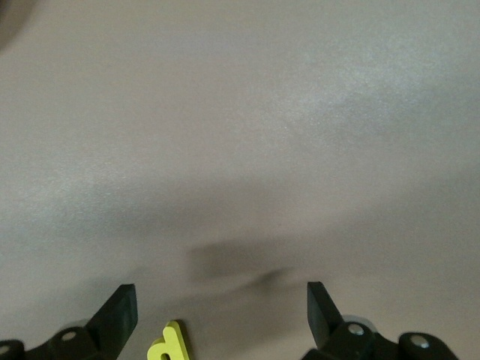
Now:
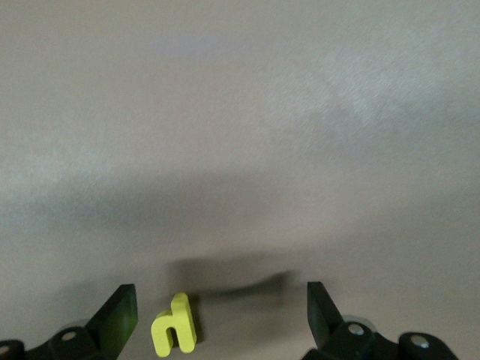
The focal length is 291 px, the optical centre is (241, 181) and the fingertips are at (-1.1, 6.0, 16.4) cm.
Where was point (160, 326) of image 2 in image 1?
[155, 352]
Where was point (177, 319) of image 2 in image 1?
[170, 346]
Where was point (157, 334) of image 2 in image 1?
out of view
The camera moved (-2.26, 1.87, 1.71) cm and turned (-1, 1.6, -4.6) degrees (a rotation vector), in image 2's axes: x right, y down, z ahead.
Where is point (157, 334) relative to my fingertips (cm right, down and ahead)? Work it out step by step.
Same point in image 1: out of view, so can't triangulate
Depth by eye: about 16.6 cm
Right of the camera: about -4.9 cm
Down from the camera: about 8.9 cm
Offset = (right, down, depth) - fingertips = (-4.9, 8.9, 16.6) - (-1.1, 6.0, 16.4) = (-3.8, 2.9, 0.2) cm
Is that point where the fingertips would close? no
